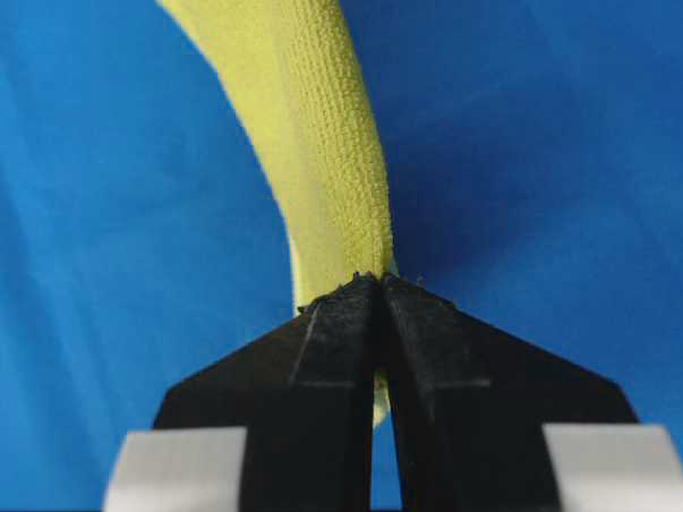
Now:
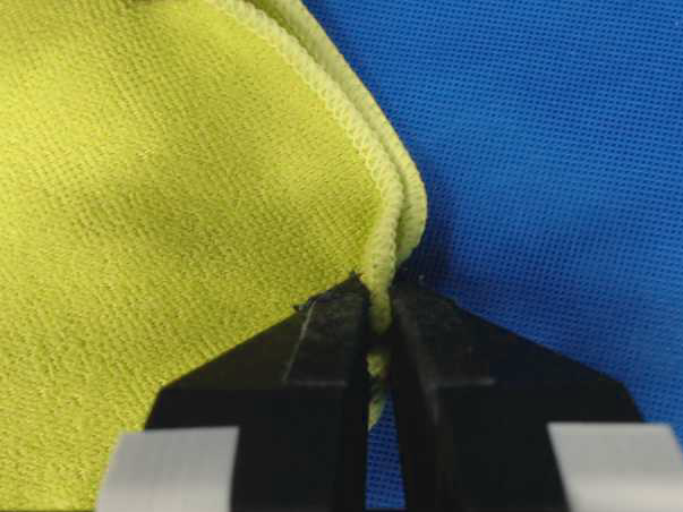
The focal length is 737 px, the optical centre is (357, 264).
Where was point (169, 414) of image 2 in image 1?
on the gripper
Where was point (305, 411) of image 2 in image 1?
on the gripper
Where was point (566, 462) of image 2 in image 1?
on the gripper
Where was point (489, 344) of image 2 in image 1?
on the gripper
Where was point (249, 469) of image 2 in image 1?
on the gripper
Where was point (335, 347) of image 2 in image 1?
on the gripper
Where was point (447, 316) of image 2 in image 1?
on the gripper
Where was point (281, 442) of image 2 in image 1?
on the gripper
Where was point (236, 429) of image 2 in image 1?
on the gripper
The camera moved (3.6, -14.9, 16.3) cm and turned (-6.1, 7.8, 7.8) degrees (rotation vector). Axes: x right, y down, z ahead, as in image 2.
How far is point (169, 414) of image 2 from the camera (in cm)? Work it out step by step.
Same point in image 1: it moves with the camera, so can't triangulate
Depth ~ 8.0 cm
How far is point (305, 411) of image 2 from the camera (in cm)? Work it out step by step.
Same point in image 1: it moves with the camera, so can't triangulate
Depth ~ 8.2 cm
